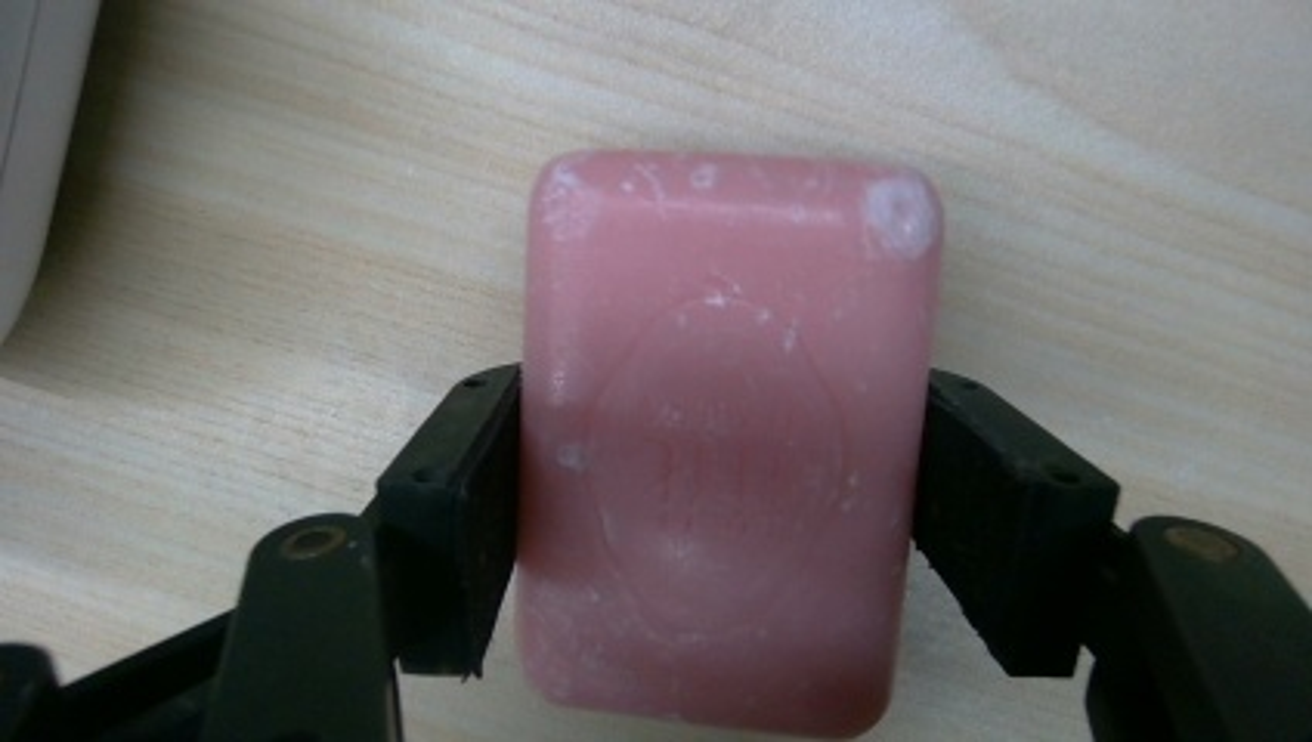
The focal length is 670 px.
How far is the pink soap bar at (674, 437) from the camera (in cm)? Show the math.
Physical size ≈ 4.8 cm
Opposite edges: (523, 428), (918, 454)
Size in the image = √((918 − 523)² + (454 − 428)²) = 396 px
Distance = focal length × physical size ÷ size in the image = 670 × 4.8 ÷ 396 = 8.1 cm
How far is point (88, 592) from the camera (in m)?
0.13
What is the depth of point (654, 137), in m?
0.11
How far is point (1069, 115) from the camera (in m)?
0.10
